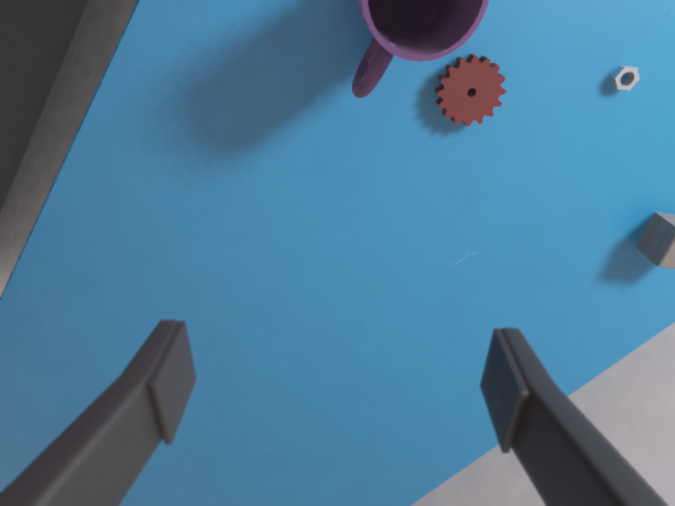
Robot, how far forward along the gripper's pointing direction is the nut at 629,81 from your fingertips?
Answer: approximately 0.296 meters
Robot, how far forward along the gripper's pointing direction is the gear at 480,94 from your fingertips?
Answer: approximately 0.285 meters
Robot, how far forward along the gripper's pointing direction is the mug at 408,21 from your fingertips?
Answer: approximately 0.296 meters
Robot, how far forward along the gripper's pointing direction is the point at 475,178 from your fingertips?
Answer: approximately 0.300 meters
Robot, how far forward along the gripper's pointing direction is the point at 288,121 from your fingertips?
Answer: approximately 0.300 meters
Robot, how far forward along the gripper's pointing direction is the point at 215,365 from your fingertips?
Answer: approximately 0.298 meters
